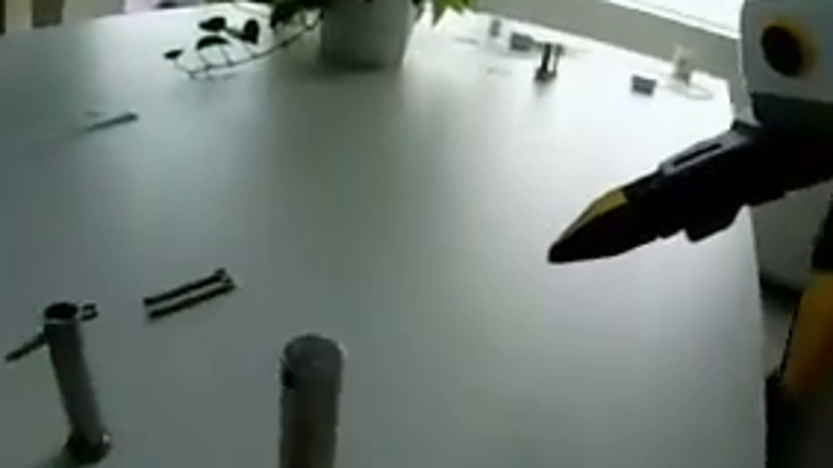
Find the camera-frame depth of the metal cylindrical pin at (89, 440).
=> Around 0.207 metres.
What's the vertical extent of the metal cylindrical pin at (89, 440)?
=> Around 0.064 metres.
